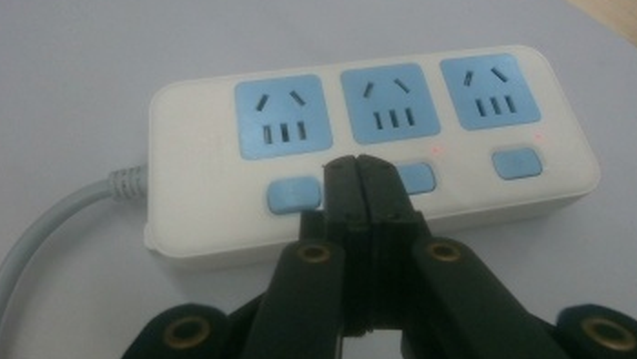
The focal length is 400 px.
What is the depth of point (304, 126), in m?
0.149
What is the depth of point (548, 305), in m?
0.155
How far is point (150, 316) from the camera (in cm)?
14.8
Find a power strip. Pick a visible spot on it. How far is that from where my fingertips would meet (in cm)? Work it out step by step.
Where the fingertips would meet: at (352, 185), depth ≈ 11.2 cm
Power strip: at (459, 113), depth ≈ 15.4 cm
Ahead = object depth - fingertip depth = 15.4 - 11.2 = 4.2 cm
Right of the fingertips ≈ 4.5 cm
Down from the fingertips ≈ -2.5 cm
Straight-line distance = √(ahead² + right² + down²) = √(4.2² + 4.5² + (-2.5)²) = 6.6 cm
